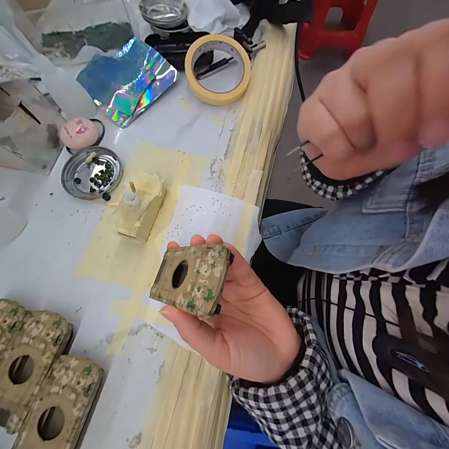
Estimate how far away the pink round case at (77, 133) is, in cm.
29.8
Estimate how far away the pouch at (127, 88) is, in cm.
32.6
